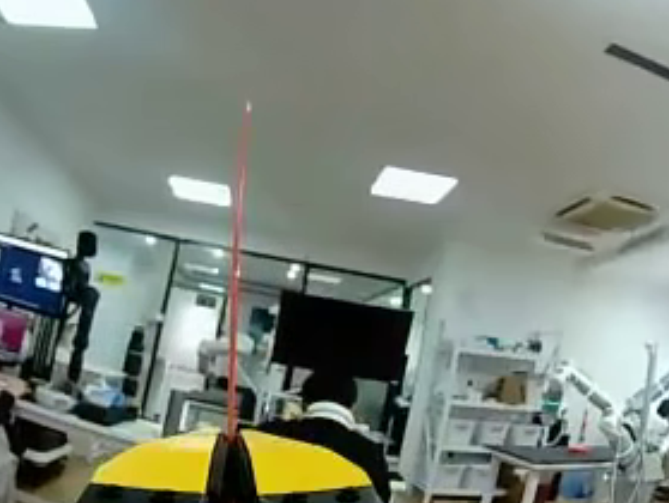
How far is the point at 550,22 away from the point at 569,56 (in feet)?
0.886

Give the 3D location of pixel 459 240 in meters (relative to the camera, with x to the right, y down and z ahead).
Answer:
(1.302, -0.098, 5.155)

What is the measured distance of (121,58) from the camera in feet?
8.516

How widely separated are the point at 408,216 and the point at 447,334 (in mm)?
1233

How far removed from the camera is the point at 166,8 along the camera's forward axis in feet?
6.954

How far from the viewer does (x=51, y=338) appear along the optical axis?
9.248 ft

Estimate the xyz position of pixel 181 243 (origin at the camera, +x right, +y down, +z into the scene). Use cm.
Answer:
(-150.7, -7.6, 482.9)

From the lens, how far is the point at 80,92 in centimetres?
303.6

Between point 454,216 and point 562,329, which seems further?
point 562,329

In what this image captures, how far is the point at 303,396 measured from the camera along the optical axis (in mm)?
1701

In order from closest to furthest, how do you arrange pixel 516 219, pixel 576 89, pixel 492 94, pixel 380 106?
1. pixel 576 89
2. pixel 492 94
3. pixel 380 106
4. pixel 516 219

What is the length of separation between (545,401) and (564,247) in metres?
2.725

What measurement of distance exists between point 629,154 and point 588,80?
35.85 inches

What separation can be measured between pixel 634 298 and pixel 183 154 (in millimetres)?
4997

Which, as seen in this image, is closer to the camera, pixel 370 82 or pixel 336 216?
pixel 370 82

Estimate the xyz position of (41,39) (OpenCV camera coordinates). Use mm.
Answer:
(-1671, -1247, 2405)

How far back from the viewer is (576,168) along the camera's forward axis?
3181mm

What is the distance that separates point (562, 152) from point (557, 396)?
148.9cm

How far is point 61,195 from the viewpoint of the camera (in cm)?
475.4

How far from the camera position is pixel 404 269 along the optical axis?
5699 mm

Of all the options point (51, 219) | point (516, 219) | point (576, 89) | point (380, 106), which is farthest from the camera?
point (51, 219)

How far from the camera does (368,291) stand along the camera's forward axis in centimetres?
573.6

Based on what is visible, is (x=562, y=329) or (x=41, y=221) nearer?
(x=41, y=221)
